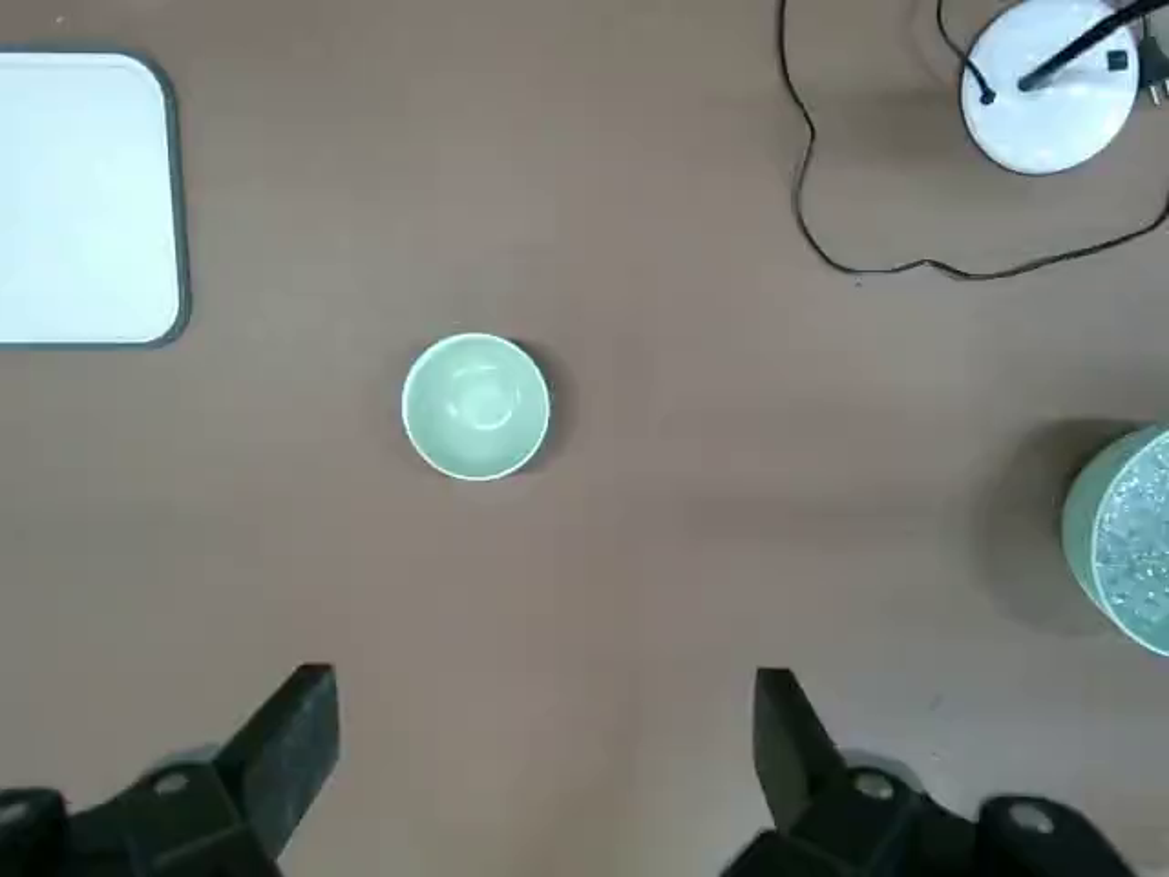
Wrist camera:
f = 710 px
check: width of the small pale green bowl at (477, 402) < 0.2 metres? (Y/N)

Y

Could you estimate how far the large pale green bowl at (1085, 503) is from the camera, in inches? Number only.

22.5

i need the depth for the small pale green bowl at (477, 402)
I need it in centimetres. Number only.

62.2

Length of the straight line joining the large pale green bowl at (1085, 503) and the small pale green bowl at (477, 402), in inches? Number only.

20.2

